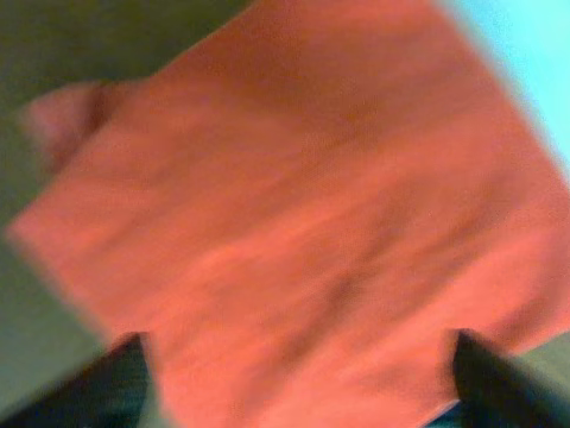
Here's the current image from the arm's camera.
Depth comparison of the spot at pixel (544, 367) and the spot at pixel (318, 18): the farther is the spot at pixel (544, 367).
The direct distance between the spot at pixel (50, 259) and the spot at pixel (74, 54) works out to 6.0in.
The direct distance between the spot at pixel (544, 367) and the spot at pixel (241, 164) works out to 12.3in.
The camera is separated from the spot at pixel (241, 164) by 6.7in.
